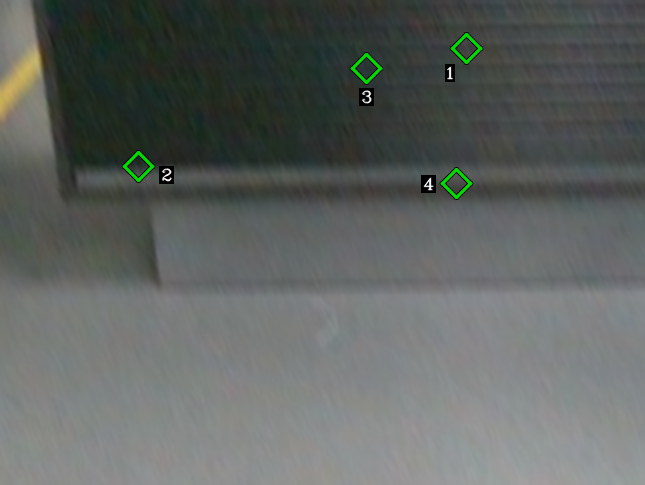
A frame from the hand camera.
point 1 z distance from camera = 113 centimetres
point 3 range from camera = 114 centimetres
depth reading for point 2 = 119 centimetres
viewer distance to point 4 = 119 centimetres
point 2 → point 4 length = 37 centimetres
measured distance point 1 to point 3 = 11 centimetres
